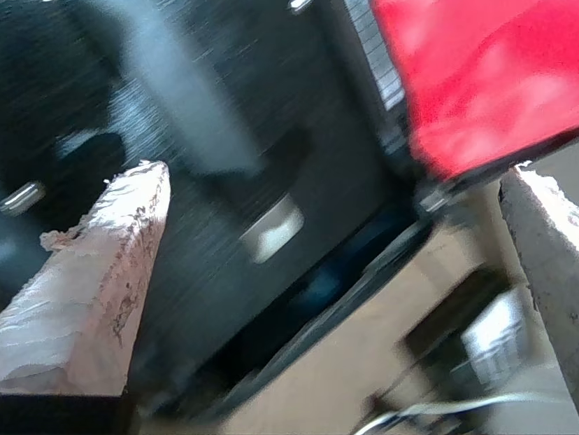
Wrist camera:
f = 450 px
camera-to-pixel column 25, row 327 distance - 7.7cm.
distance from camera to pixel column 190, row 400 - 25.9cm.
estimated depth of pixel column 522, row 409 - 68.6cm.
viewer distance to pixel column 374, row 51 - 24.0cm.
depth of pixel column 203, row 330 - 25.0cm.
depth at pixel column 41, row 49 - 16.9cm.
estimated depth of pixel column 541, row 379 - 70.4cm.
